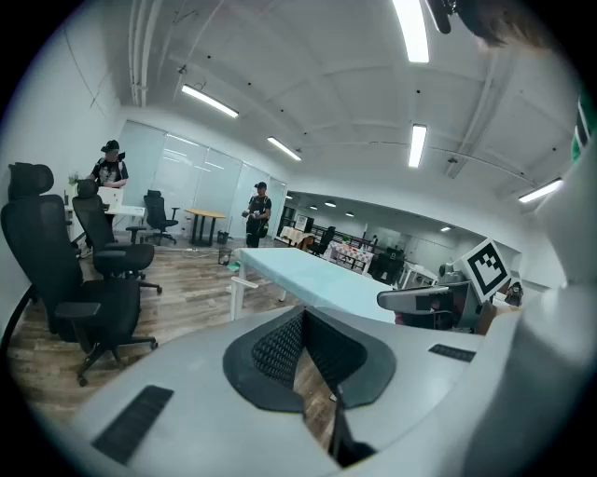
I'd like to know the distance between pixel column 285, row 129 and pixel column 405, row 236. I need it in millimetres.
5277 mm

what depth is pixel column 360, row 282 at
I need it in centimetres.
110.4 cm

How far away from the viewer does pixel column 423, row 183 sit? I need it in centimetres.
298.7 cm

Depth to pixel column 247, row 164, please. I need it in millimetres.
3945 mm

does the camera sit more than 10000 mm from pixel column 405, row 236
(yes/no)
No

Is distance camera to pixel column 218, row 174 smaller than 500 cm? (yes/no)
Yes

